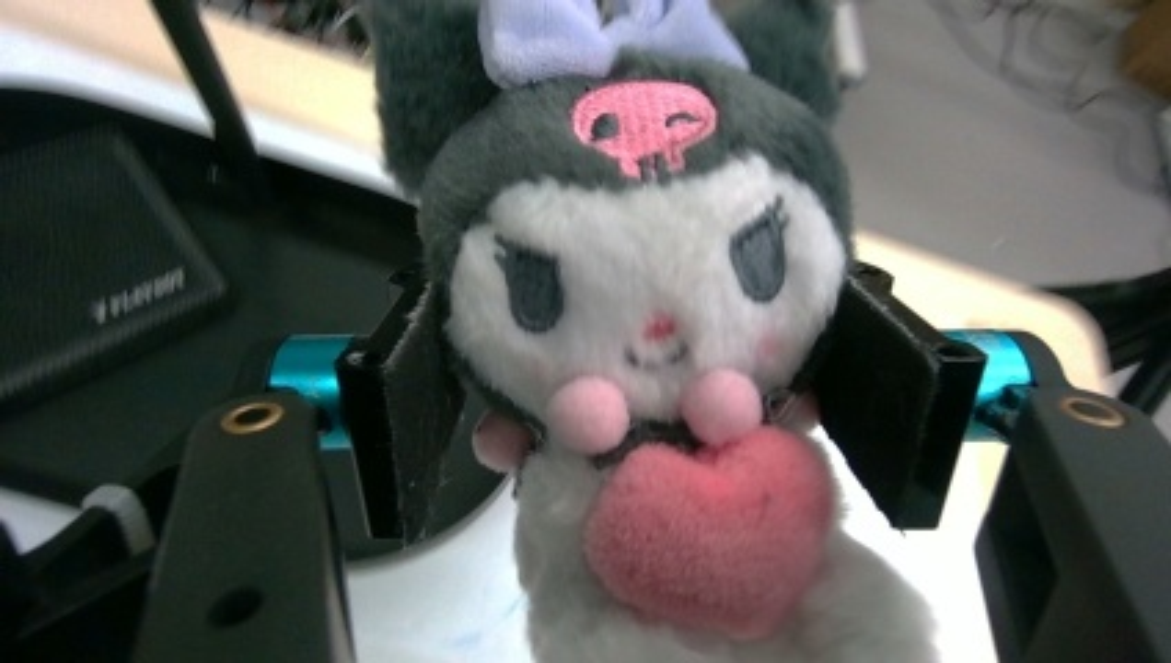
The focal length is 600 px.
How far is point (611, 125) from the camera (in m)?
0.087
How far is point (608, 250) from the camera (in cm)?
8.1
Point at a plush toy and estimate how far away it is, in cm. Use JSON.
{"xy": [620, 169], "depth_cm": 8.4}
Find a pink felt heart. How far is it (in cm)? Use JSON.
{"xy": [708, 520], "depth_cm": 7.3}
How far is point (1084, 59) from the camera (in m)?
1.757
